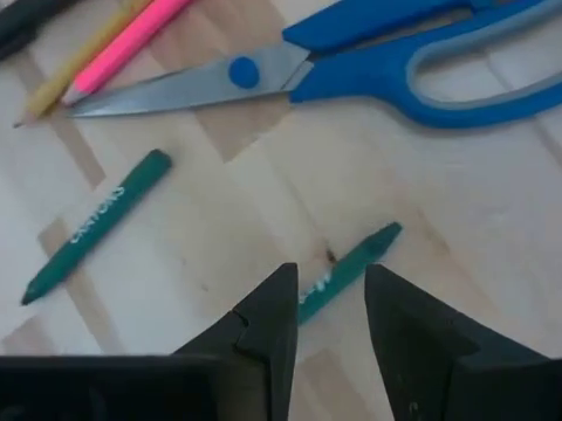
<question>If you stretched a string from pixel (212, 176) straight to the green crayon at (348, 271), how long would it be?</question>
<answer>6.0 cm</answer>
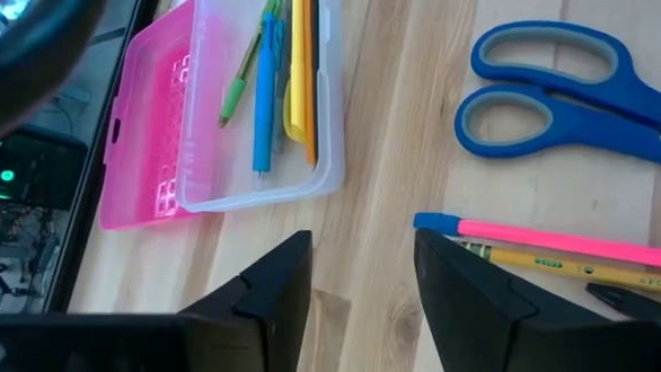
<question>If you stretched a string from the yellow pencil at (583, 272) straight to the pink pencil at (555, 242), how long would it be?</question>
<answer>1.6 cm</answer>
